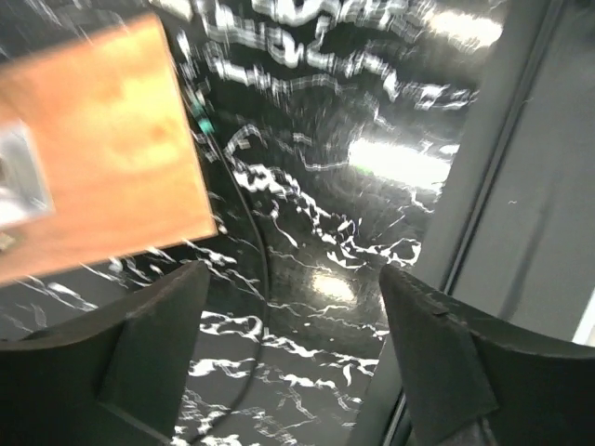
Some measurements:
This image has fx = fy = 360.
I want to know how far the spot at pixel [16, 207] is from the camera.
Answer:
roughly 39.4 cm
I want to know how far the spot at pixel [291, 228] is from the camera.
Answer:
roughly 37.1 cm
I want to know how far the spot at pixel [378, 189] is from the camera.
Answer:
roughly 35.5 cm
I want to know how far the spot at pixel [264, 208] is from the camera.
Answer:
roughly 37.2 cm
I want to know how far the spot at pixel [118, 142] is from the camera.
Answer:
roughly 37.2 cm
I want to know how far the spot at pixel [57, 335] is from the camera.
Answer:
roughly 7.2 cm
